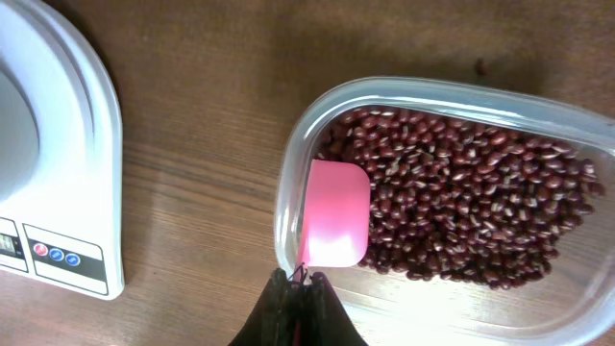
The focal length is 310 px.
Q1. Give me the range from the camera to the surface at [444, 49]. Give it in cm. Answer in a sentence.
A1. From the lens, the surface at [444, 49] is about 18 centimeters away.

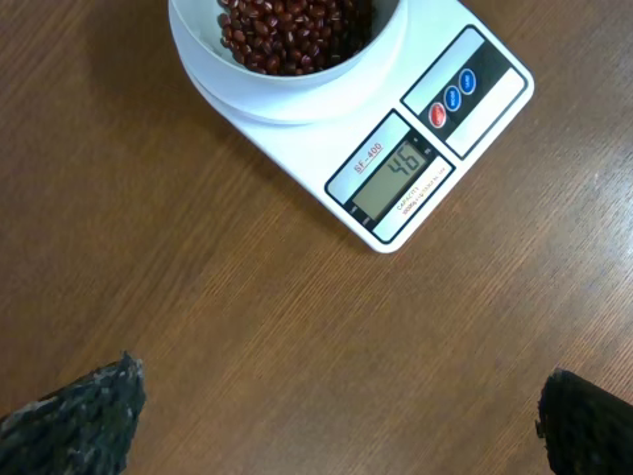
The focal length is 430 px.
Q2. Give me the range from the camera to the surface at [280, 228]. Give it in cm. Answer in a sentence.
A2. From the lens, the surface at [280, 228] is about 29 centimeters away.

